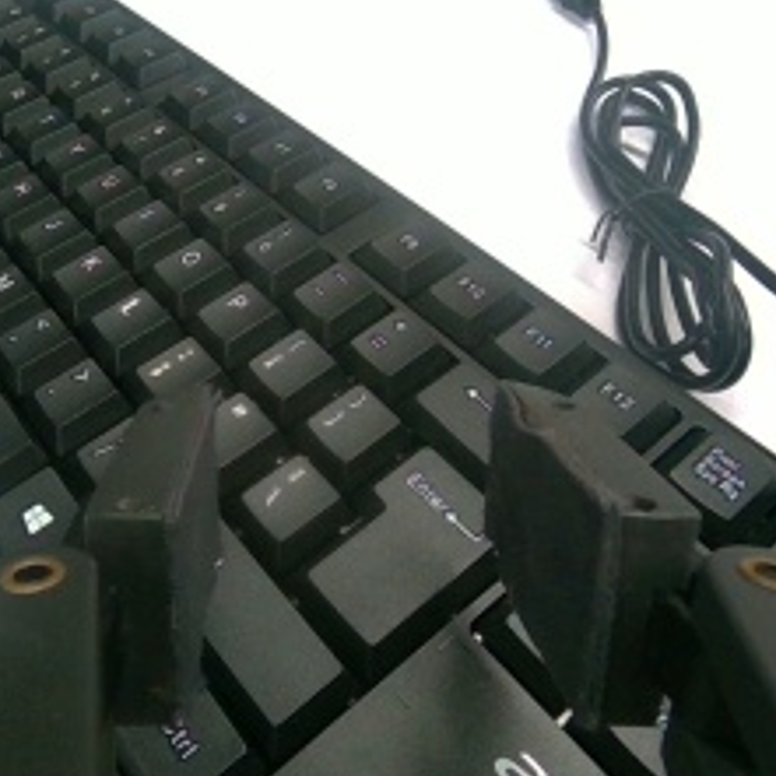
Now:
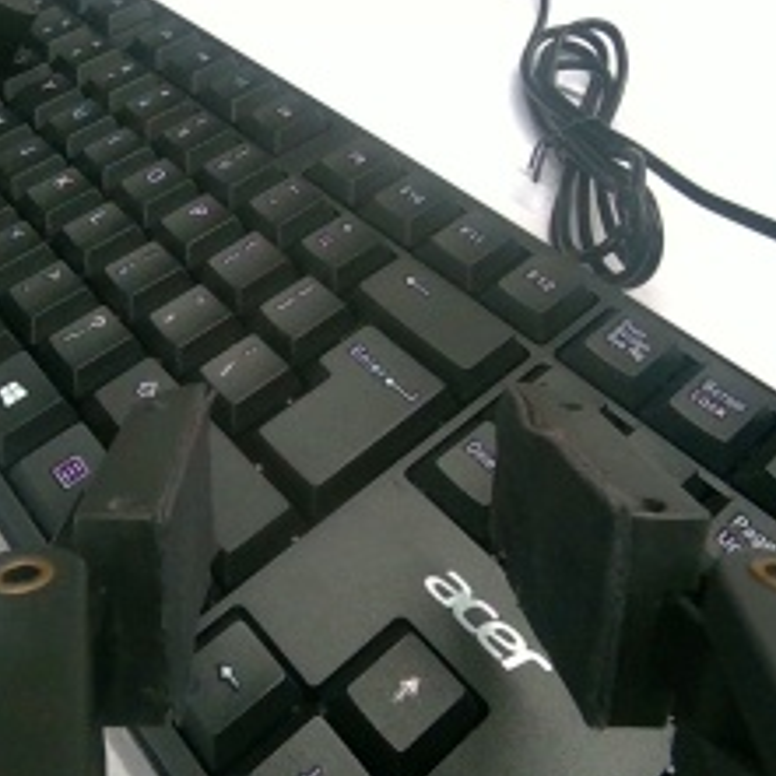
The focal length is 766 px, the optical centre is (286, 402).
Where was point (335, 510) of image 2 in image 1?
[392, 671]
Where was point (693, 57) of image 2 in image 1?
[766, 110]
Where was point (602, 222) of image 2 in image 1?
[677, 312]
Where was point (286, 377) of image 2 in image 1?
[336, 509]
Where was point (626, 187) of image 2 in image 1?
[709, 279]
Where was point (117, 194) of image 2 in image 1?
[150, 280]
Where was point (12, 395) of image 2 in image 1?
[36, 520]
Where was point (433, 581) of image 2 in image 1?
[504, 765]
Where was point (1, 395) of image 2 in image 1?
[25, 519]
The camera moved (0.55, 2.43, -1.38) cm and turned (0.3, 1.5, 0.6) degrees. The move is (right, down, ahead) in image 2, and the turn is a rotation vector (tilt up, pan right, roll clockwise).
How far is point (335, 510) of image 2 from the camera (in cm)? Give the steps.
In image 1: (392, 671)
Lens distortion: small
Corrected for the turn = (392, 671) rotated by (-0.3, -1.5, -0.6) degrees = (375, 674)
Disparity in y = 674 - 510 = 164 px
Pixels from centre = 674 - 402 = 272 px
Depth = (focal length * move down - pixels from centre * move ahead) / disparity = (766 * 2.43 - 272 * (-1.38)) / 164 = (1861.38 - (-375.36)) / 164 = 2236.74 / 164 = 13.6 cm
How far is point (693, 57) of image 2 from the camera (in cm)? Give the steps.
In image 1: (766, 110)
Lens distortion: small
Corrected for the turn = (766, 110) rotated by (-0.3, -1.5, -0.6) degrees = (735, 114)
Disparity in y = 114 - 57 = 57 px
Pixels from centre = 114 - 402 = -288 px
Depth = (focal length * move down - pixels from centre * move ahead) / disparity = (766 * 2.43 - (-288) * (-1.38)) / 57 = (1861.38 - 397.44) / 57 = 1463.94 / 57 = 25.7 cm
